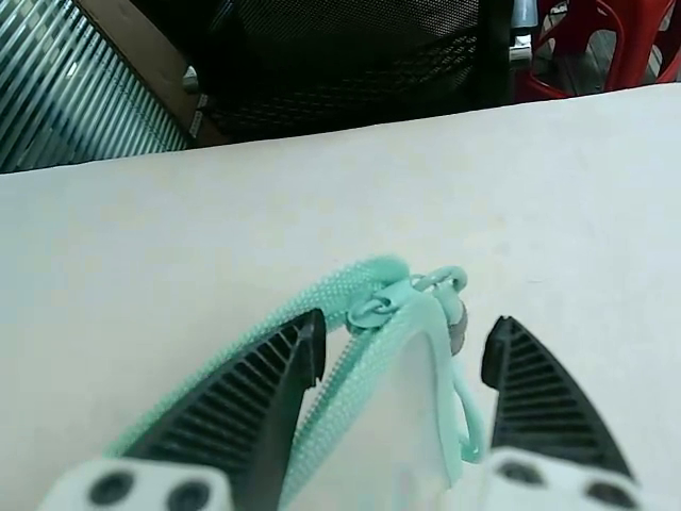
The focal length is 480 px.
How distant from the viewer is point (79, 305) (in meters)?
0.345

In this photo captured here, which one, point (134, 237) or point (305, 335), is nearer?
point (305, 335)

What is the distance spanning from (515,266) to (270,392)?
24.7 centimetres

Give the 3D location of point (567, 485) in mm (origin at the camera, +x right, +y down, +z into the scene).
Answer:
(32, 35, 73)

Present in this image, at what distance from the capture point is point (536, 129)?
0.357 m

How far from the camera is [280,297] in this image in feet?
1.069

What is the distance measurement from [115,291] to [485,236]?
0.264 m

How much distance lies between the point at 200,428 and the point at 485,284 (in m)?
0.252

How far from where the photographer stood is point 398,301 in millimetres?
153

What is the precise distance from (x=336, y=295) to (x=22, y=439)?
28.0 centimetres

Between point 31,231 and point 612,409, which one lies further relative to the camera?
point 31,231

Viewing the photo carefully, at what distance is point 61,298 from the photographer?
0.349m

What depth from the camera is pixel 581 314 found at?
0.297 meters

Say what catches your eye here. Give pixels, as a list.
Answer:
- pouch (394, 393)
- black mesh chair (351, 54)

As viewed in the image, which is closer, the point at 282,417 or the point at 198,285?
the point at 282,417

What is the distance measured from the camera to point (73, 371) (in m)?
0.322

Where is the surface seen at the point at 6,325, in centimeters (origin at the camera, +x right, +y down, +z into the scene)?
(-24.9, 5.0, 34.6)

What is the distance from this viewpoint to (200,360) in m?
0.314
